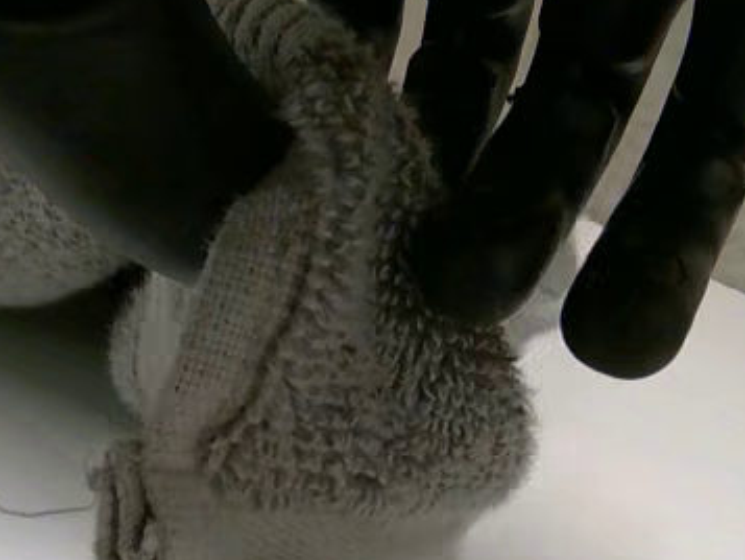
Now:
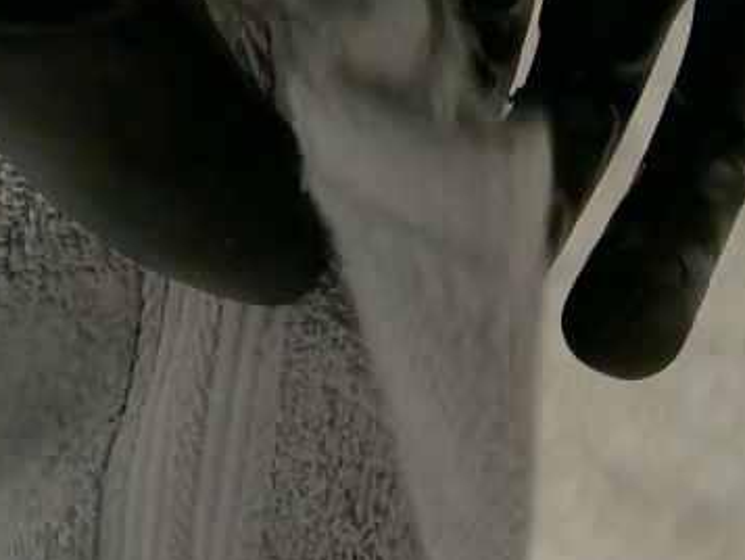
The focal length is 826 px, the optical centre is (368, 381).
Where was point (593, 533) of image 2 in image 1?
out of view
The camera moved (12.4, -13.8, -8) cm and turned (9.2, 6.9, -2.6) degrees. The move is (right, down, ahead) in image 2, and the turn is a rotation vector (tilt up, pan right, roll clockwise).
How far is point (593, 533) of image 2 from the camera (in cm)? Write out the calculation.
Same point in image 1: out of view, so can't triangulate
Estimated depth ≈ 68.1 cm
